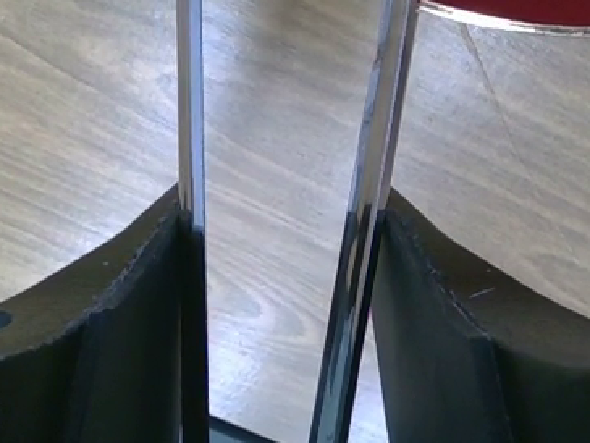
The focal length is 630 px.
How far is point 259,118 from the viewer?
219 mm

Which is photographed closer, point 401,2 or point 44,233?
point 401,2

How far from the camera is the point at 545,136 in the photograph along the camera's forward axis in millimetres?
217

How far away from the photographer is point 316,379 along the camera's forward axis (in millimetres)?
270

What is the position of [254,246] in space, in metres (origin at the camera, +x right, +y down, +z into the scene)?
(-0.016, 0.009, 0.243)

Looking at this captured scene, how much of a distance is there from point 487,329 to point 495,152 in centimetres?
16.1

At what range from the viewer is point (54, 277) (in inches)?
3.61

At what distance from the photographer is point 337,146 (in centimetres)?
22.2

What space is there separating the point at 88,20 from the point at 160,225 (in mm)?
119

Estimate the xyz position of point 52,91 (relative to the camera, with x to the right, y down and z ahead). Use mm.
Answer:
(-85, -46, 217)

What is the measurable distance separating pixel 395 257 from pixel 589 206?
14.7 centimetres

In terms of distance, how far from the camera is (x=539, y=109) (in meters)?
0.213

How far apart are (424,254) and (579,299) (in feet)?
0.580

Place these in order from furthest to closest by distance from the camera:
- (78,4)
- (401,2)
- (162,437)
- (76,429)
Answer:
(78,4) → (401,2) → (162,437) → (76,429)

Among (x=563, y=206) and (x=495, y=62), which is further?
(x=563, y=206)

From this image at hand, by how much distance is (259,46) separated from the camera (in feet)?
0.679

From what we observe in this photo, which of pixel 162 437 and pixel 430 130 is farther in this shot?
pixel 430 130

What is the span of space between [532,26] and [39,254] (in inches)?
7.77

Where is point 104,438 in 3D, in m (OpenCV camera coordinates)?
(-0.019, 0.022, 0.063)

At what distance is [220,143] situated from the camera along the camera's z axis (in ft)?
0.735

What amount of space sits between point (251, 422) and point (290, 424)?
0.057 ft

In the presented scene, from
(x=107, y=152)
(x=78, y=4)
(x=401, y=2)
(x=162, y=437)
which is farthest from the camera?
(x=107, y=152)

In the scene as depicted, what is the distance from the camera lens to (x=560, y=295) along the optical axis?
0.819 ft
